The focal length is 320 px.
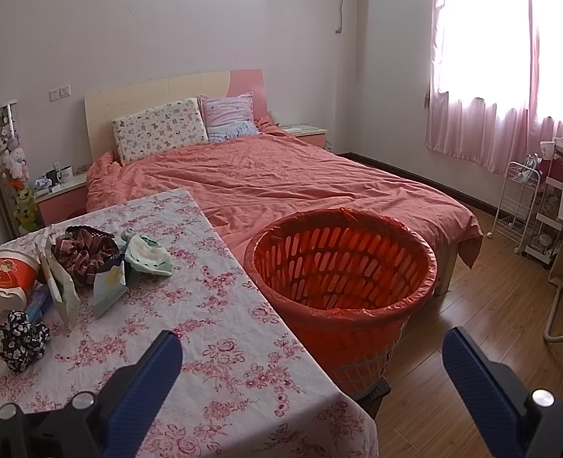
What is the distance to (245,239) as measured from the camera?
976mm

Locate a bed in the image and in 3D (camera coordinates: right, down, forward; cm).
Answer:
[290, 179], at (4.3, -23.6, 151.2)

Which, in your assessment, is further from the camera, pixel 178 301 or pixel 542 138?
pixel 542 138

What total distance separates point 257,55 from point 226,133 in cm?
84.9

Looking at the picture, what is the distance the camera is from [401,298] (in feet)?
1.652

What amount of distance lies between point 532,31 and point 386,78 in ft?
5.181

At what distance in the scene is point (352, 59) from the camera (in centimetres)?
298.4

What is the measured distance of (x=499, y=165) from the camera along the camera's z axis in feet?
6.332

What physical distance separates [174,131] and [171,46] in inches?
29.48

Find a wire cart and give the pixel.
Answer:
(521, 205)

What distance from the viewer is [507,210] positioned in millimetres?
1993

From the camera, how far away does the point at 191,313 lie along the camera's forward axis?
0.330 metres

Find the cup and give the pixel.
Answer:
[10,277]

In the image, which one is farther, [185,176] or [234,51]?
[234,51]

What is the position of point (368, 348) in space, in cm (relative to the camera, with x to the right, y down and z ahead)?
(10.5, 14.5, 35.5)

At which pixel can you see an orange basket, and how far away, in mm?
(342, 282), 607 mm

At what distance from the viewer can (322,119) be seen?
3119mm

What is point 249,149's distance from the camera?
80.93 inches

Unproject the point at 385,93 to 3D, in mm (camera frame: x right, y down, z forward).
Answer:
(1001, -1362, 2814)

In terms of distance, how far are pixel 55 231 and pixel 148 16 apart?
87.16 inches

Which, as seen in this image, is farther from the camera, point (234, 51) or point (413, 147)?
point (413, 147)
